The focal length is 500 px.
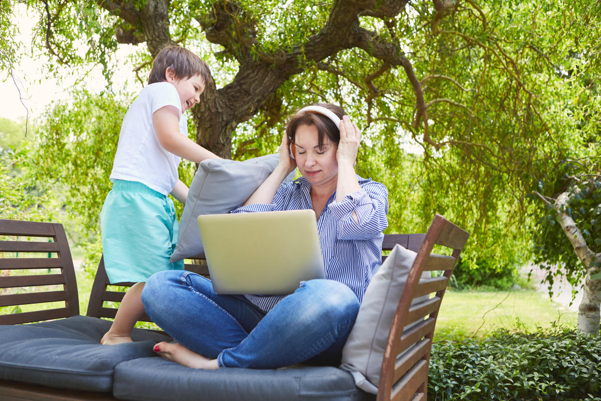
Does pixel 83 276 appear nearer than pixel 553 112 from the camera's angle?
No

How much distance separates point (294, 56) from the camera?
3828mm

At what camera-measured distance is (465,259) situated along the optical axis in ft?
16.8

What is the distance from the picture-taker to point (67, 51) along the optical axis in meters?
3.47

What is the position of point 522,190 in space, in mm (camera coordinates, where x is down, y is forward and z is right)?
(-82, 3996, 1760)

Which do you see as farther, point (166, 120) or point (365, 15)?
point (365, 15)

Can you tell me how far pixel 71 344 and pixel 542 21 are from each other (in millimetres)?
4003

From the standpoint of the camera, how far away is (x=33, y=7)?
277 cm

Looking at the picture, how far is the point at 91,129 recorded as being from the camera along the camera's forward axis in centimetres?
434

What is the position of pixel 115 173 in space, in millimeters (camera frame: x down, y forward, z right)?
(-100, 1870, -684)

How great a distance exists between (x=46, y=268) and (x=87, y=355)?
44.5 inches

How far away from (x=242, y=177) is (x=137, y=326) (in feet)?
8.96

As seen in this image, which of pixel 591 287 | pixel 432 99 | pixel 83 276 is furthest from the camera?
pixel 83 276

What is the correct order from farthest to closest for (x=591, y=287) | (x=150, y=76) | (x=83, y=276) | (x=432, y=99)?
(x=83, y=276), (x=432, y=99), (x=591, y=287), (x=150, y=76)

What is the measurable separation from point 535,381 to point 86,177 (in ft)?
12.1

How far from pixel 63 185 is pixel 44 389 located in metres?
3.44

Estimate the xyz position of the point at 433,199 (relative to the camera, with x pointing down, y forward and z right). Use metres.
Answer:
(-0.01, 4.34, 1.15)

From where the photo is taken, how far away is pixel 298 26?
367cm

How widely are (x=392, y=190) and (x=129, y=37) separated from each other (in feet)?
8.49

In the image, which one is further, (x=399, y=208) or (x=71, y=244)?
(x=71, y=244)

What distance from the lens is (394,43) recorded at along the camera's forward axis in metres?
3.79

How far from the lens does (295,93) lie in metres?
4.45

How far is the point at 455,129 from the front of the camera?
13.9ft
